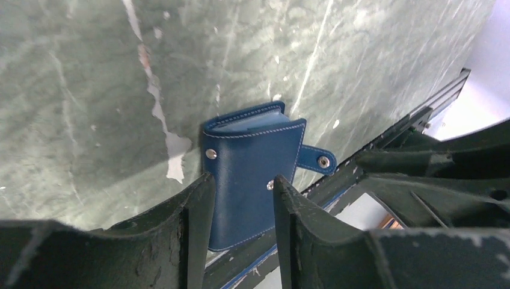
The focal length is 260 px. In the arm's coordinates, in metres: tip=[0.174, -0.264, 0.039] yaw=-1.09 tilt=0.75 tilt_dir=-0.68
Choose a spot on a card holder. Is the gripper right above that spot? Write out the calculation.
Card holder: at (254, 149)
Where the gripper would land: (224, 160)
Offset right in the picture: about 0.021 m
Offset up in the picture: about 0.000 m
Picture right, in the arm's axes = (cos(yaw), sin(yaw)) = (cos(-1.09), sin(-1.09)) = (0.462, -0.887)
Picture up, in the arm's axes = (-sin(yaw), cos(yaw)) = (0.887, 0.462)
Move = offset right * picture right + offset up * picture up = 0.021 * (0.462, -0.887) + 0.000 * (0.887, 0.462) = (0.010, -0.019) m
Goal = tip + move = (0.174, -0.264) + (0.010, -0.019) = (0.184, -0.283) m
Distance to move = sqrt(0.010^2 + (-0.019)^2) = 0.021 m
Lined up (within 0.02 m)? 0.021 >= 0.02, so no
